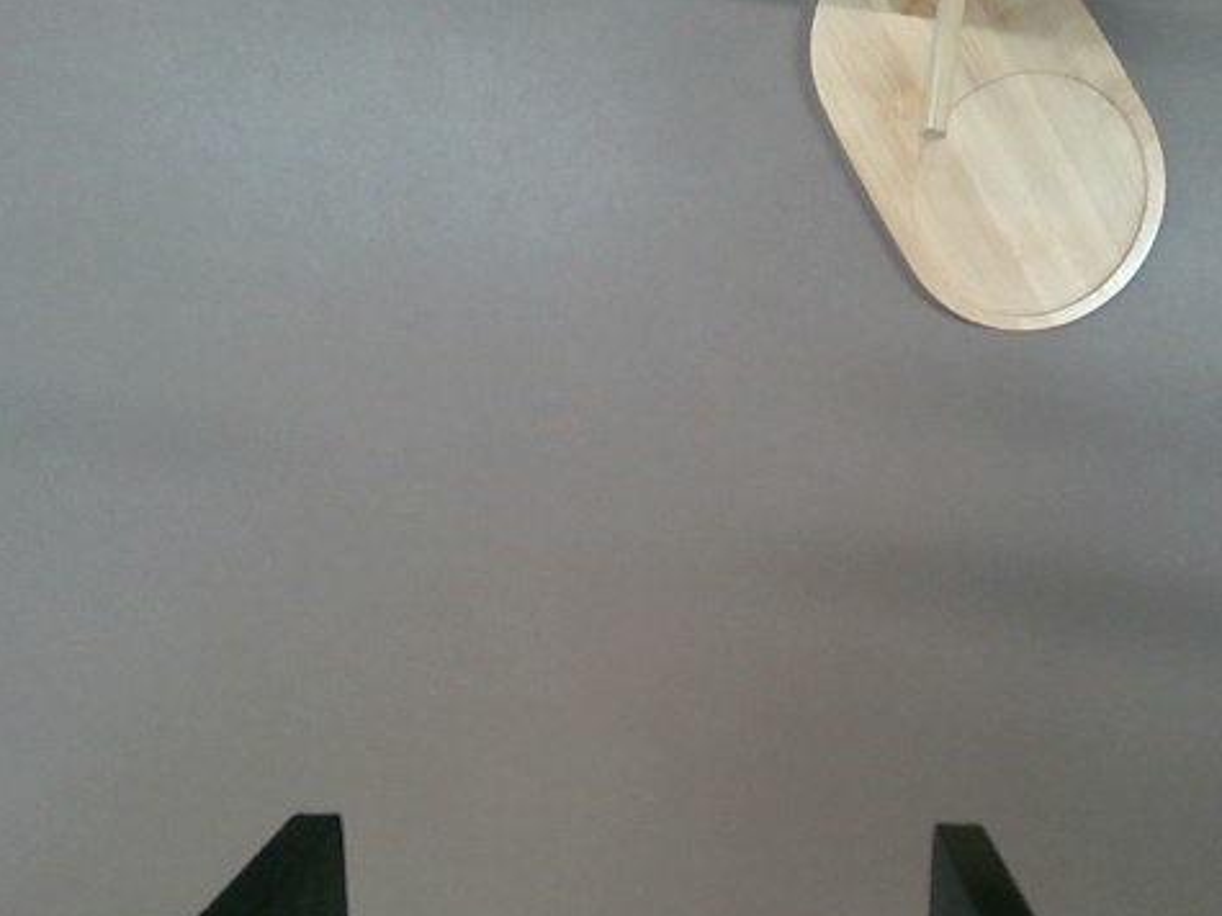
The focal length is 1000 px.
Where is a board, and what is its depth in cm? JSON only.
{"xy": [1022, 217], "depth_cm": 51.4}
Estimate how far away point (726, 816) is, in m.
0.613
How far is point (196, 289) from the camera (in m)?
0.547
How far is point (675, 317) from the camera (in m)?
0.541
